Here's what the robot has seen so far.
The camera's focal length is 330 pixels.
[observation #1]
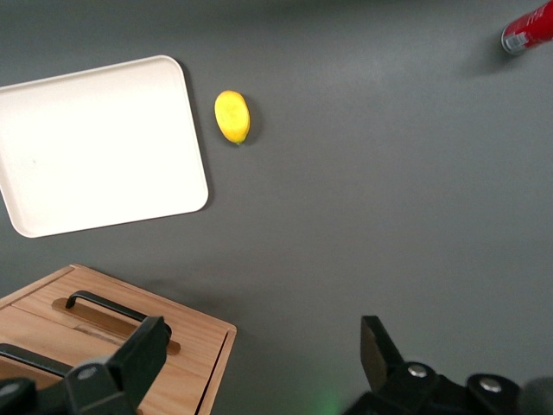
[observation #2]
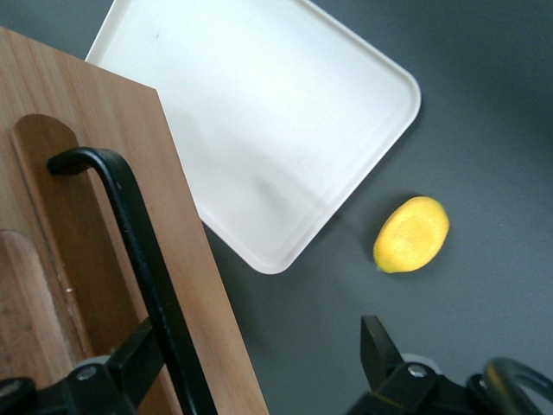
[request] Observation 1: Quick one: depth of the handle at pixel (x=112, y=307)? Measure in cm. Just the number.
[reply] 51.7
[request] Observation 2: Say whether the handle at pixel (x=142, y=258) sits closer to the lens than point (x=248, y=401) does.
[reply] Yep.
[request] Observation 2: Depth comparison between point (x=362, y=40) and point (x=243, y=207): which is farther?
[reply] point (x=243, y=207)
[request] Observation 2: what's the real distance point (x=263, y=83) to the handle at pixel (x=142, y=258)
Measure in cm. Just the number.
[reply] 30.9
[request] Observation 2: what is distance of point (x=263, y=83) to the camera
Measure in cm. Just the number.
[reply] 38.3
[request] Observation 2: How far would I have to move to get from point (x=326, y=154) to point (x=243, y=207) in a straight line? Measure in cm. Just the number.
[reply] 11.8
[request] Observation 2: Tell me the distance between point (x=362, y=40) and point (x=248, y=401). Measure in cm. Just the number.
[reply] 34.5
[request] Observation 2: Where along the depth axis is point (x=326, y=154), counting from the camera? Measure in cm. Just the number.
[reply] 37.1
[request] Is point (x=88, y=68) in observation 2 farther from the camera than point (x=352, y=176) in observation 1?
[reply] Nope.
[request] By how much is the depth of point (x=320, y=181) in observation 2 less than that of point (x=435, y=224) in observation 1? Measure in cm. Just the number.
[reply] 23.0
